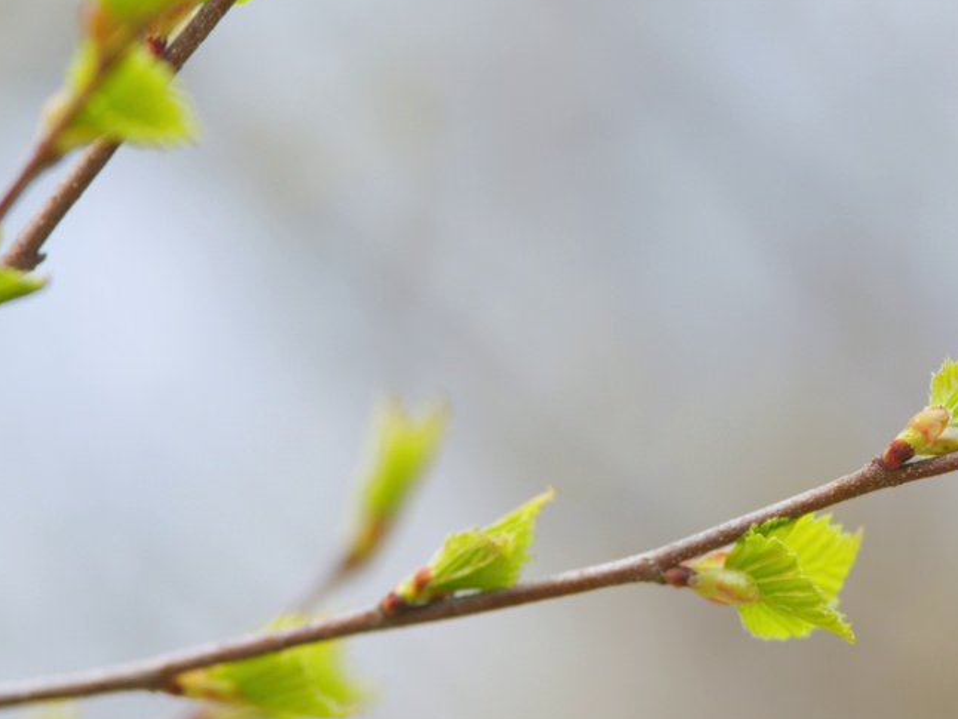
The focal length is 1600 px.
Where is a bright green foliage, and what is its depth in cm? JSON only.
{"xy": [281, 684], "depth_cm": 17.0}
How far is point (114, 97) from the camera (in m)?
0.124
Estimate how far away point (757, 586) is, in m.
0.157
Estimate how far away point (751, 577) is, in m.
0.157
